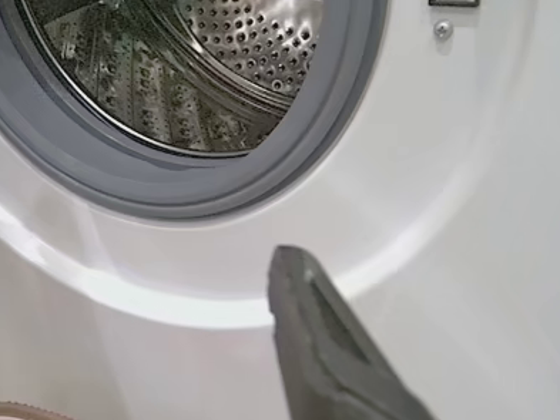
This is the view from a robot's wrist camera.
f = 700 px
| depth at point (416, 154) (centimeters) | 40.1 |
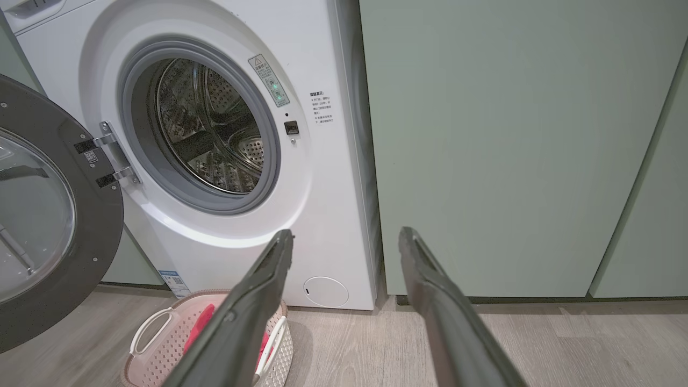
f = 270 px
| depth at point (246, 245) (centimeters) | 61.4 |
